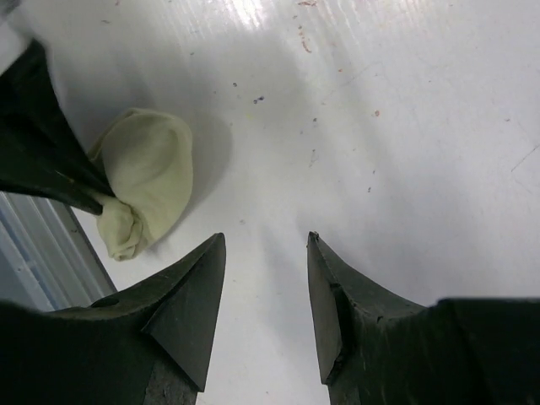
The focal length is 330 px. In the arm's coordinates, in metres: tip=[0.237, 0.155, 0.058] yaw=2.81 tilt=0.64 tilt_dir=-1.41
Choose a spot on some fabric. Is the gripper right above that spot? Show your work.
Fabric: pixel (143, 152)
Going straight down, the gripper lands at: (296, 207)
Offset right in the picture ~ -0.078 m
Offset up in the picture ~ 0.032 m
Picture right, in the arm's axes = (cos(yaw), sin(yaw)) = (cos(2.81), sin(2.81)) = (-0.946, 0.326)
Picture up, in the arm's axes = (-sin(yaw), cos(yaw)) = (-0.326, -0.946)
Move = offset right * picture right + offset up * picture up = -0.078 * (-0.946, 0.326) + 0.032 * (-0.326, -0.946) = (0.063, -0.056) m
New position = tip + move = (0.237, 0.155) + (0.063, -0.056) = (0.300, 0.099) m
Length of the move = sqrt(0.063**2 + (-0.056)**2) = 0.084 m
Lined up (within 0.02 m)? 0.084 >= 0.02, so no
